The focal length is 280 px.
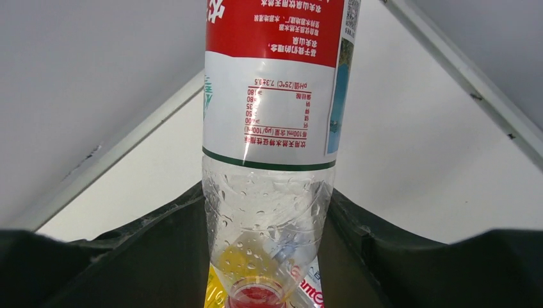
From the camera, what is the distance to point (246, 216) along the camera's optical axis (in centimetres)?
9.8

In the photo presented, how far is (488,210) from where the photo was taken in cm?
26.8

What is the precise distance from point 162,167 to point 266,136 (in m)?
0.32

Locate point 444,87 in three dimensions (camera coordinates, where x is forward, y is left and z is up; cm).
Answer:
(28.9, -18.5, 6.9)

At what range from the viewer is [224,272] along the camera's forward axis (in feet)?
0.35

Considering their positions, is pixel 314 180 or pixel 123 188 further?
pixel 123 188

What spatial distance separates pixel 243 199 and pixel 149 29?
27.2cm

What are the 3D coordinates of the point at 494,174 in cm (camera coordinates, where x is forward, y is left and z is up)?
(27.0, -22.2, -2.2)

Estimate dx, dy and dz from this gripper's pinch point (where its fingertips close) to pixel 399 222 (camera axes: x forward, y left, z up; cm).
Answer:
(14.0, -13.9, -5.5)

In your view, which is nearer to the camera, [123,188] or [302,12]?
[302,12]

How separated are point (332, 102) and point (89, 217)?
440 millimetres

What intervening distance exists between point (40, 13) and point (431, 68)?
0.37 m

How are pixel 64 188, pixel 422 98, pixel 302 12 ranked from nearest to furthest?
pixel 302 12
pixel 422 98
pixel 64 188

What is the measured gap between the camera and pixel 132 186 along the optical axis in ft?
1.28

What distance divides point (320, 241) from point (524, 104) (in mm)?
269

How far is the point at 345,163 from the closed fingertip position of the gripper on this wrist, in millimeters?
184

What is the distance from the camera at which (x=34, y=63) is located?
0.26m

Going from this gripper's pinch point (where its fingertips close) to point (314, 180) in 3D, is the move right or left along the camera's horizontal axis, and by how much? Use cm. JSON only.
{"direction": "right", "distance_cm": 1.8}

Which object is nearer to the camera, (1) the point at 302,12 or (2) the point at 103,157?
(1) the point at 302,12

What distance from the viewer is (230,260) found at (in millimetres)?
105

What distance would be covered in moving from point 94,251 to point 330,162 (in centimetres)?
7.8

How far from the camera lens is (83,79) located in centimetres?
30.3

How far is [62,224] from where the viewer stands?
0.42 m

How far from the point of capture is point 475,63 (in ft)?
0.91

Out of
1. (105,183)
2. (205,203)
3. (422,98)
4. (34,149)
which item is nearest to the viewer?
(205,203)

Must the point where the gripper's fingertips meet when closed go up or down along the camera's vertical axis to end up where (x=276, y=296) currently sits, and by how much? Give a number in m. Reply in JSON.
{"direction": "down", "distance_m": 0.037}

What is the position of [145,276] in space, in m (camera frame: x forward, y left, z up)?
(0.061, 0.028, -0.027)
